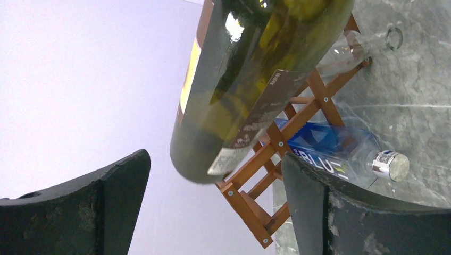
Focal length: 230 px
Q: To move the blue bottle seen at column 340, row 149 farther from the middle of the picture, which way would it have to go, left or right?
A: Right
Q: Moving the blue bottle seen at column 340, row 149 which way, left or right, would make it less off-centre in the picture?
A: Left
